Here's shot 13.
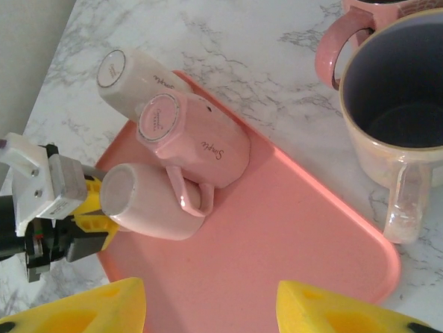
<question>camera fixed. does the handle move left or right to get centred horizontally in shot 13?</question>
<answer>left</answer>
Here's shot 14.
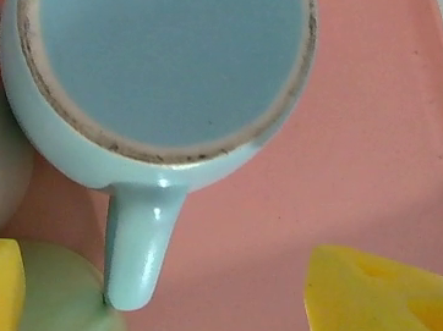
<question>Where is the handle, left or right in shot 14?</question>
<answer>left</answer>
